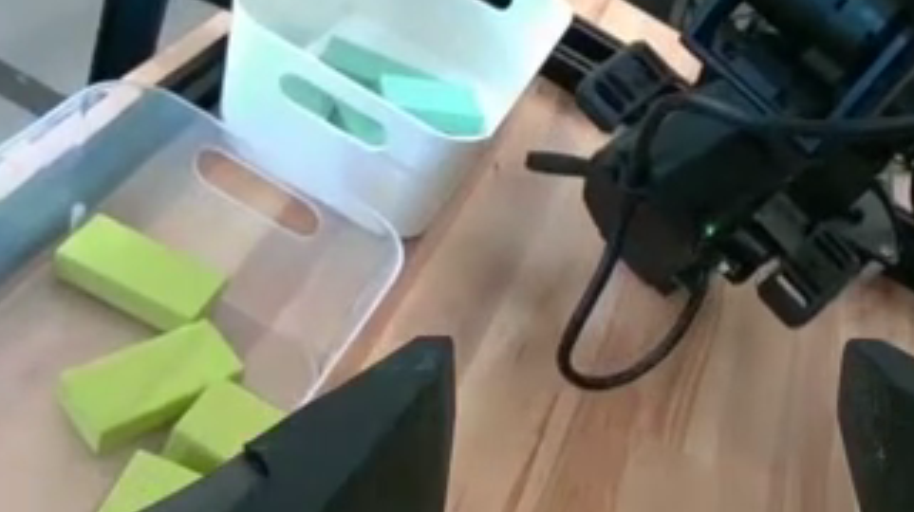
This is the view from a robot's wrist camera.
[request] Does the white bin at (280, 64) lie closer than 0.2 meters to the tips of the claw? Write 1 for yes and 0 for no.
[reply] 0
